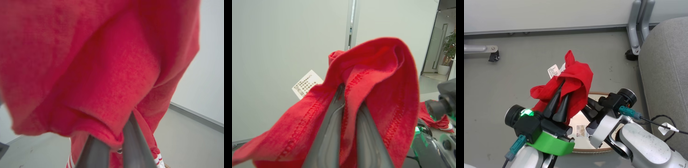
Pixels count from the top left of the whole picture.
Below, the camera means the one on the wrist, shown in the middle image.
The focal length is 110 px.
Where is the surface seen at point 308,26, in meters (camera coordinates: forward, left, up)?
(0.632, 0.200, 0.327)

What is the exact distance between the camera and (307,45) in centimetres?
66.2

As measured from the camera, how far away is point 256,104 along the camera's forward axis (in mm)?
629

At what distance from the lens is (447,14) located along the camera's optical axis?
140.91 inches

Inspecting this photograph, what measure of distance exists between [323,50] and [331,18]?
20.1cm

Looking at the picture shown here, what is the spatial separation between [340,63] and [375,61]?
26 mm

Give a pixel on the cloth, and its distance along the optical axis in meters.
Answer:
[381, 77], 0.075 meters

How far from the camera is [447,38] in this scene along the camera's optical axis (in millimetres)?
3893

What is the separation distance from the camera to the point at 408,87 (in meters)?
0.081

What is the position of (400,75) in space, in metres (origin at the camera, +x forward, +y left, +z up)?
(0.083, -0.041, 0.006)

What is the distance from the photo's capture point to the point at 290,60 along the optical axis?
644 mm

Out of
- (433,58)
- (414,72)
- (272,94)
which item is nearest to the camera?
(414,72)

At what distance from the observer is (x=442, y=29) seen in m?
3.759

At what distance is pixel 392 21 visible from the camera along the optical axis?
2.920ft

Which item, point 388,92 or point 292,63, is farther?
point 292,63

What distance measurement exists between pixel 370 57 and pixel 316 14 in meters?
0.688

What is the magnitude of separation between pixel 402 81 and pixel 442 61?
5.570 m

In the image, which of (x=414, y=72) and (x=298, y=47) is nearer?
(x=414, y=72)
